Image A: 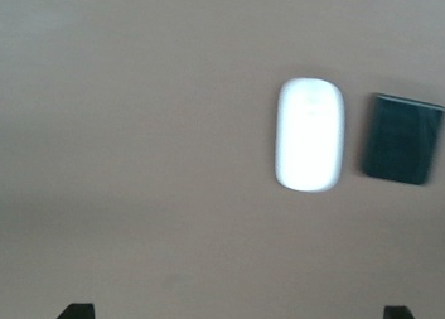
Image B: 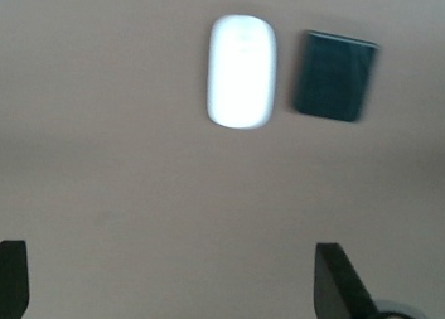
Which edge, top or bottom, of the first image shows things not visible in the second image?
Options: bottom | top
top
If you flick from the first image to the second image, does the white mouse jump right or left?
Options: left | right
left
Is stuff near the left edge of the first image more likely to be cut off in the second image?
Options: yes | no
yes
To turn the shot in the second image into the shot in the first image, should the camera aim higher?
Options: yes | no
yes
